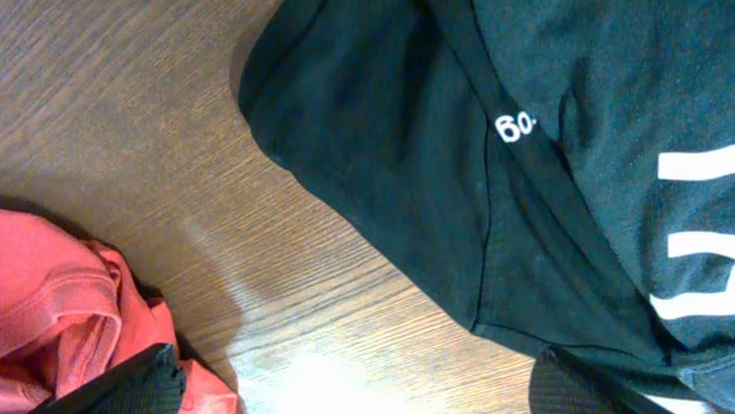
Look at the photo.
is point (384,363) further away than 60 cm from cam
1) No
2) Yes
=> 1
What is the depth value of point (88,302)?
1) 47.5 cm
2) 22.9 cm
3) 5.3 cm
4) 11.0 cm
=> 2
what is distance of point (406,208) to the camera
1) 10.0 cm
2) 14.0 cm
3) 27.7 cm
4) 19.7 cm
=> 4
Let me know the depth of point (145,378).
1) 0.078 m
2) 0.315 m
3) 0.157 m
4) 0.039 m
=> 1
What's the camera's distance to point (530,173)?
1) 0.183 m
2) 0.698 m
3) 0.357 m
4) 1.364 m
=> 1
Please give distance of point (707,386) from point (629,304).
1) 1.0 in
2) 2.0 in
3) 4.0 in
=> 2
